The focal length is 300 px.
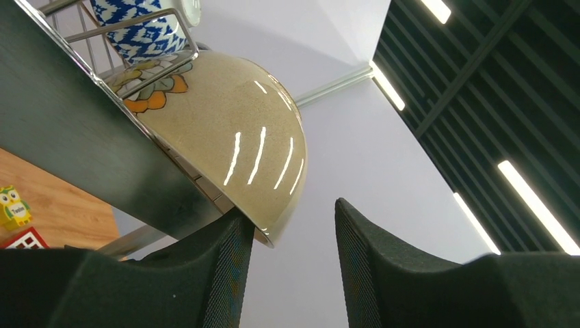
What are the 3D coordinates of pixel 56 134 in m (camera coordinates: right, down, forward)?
(-0.064, -0.009, 0.078)

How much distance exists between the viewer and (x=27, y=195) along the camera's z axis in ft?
1.807

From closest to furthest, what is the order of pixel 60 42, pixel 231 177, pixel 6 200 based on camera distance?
pixel 60 42, pixel 231 177, pixel 6 200

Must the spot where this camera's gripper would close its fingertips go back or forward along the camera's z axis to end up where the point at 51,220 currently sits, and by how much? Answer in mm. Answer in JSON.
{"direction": "forward", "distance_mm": 432}

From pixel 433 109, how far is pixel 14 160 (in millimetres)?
2525

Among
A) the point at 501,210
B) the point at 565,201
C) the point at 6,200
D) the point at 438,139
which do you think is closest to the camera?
the point at 6,200

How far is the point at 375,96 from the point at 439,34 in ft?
4.598

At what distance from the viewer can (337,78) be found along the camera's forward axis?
3.278ft

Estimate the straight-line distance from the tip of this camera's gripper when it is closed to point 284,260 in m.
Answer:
0.726

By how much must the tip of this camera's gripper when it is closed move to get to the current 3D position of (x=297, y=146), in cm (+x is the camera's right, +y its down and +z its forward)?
(0.2, -2.8, -1.6)

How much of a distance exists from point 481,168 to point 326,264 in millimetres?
1954

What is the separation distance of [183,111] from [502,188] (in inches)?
100.39

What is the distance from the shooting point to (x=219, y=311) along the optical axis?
8.3 cm

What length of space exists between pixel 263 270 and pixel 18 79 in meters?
0.820

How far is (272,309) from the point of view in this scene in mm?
787

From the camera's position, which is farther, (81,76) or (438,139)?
(438,139)

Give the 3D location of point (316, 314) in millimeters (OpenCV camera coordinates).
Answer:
(56, 393, 782)

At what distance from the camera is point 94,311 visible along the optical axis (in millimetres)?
37

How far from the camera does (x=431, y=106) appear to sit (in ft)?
7.937

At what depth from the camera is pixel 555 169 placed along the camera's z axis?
5.575ft

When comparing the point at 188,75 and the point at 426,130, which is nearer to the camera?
the point at 188,75

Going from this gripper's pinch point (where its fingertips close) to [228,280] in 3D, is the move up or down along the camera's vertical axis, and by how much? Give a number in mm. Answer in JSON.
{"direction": "down", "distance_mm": 18}

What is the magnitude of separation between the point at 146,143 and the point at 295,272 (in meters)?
0.785

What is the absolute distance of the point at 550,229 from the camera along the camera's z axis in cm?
190.3

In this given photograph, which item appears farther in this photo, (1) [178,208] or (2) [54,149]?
(1) [178,208]

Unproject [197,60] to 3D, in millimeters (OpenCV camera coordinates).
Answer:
(-40, -44, 120)

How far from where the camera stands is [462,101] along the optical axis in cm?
209.6
